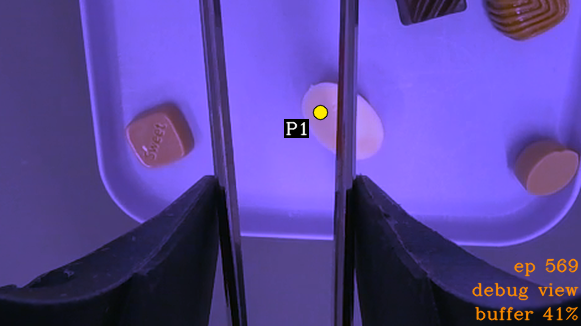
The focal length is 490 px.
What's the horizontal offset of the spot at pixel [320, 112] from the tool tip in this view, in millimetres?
right by 14 mm
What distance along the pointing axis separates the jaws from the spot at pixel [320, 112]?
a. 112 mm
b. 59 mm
b
